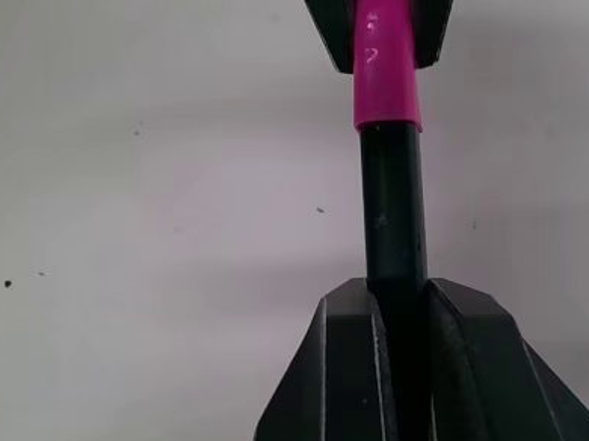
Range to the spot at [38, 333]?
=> Around 18.7 centimeters.
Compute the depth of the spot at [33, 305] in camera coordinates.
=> Around 18.9 centimeters.
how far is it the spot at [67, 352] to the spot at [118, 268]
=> Around 3.1 centimeters.
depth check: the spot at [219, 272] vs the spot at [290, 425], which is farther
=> The spot at [219, 272].
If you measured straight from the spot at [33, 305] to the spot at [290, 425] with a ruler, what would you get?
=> Around 15.0 centimeters.
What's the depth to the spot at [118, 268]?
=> Around 19.2 centimeters.
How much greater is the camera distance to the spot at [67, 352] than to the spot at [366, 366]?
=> Around 11.7 centimeters.
